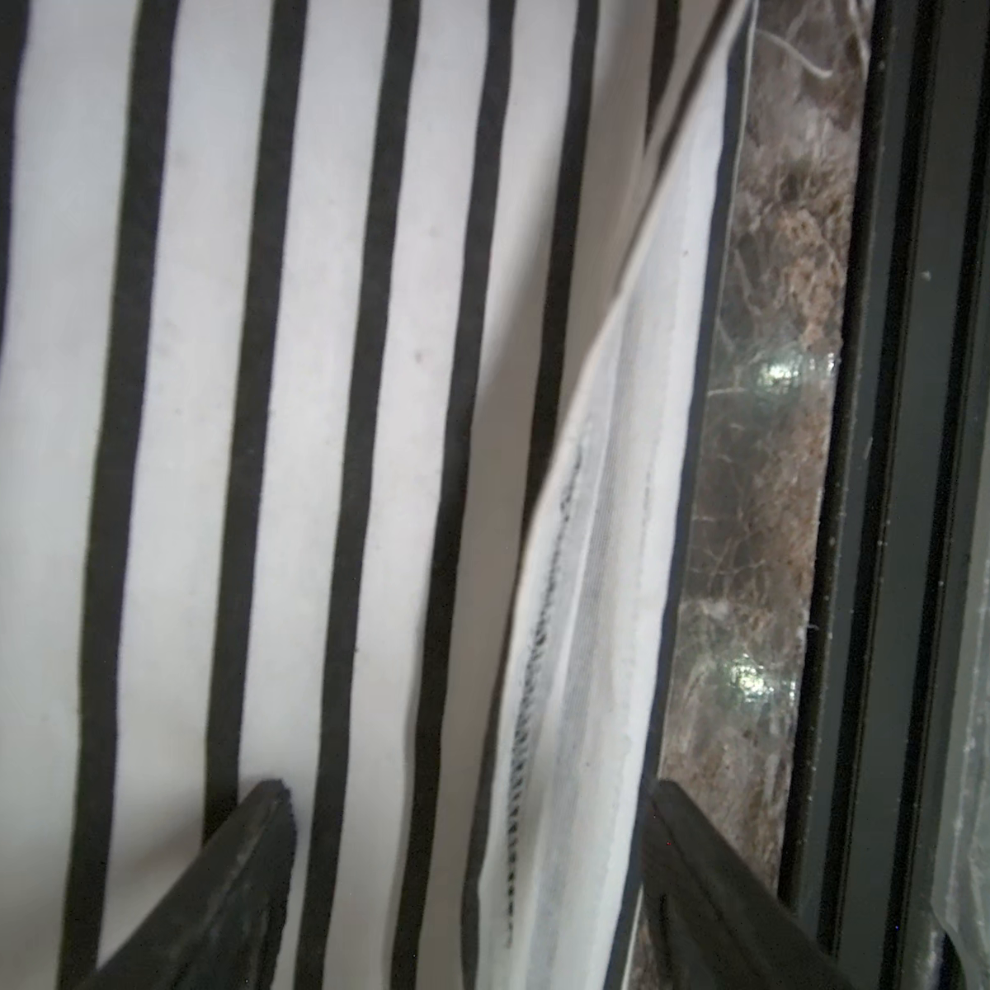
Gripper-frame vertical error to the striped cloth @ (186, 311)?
72 mm up.

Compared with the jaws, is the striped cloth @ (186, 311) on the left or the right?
Left.

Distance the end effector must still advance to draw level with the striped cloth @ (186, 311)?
29 mm.

